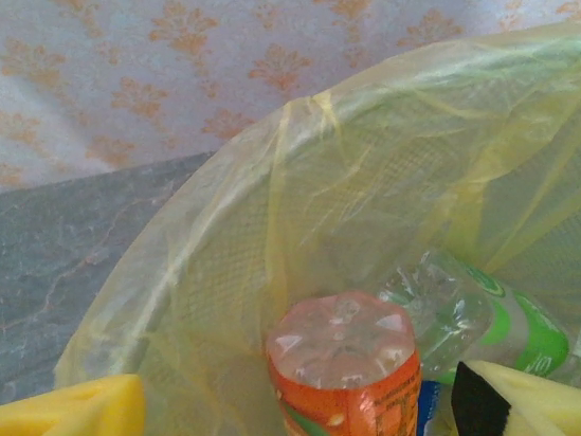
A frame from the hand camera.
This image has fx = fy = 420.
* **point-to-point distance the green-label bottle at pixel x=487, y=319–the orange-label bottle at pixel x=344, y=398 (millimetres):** 93
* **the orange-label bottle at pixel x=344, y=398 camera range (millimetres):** 145
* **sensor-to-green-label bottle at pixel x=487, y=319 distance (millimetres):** 197
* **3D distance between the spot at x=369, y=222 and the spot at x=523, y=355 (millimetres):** 111
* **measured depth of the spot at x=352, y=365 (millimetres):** 151
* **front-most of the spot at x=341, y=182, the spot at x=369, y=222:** spot at x=341, y=182
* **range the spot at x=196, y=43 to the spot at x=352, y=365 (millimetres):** 320
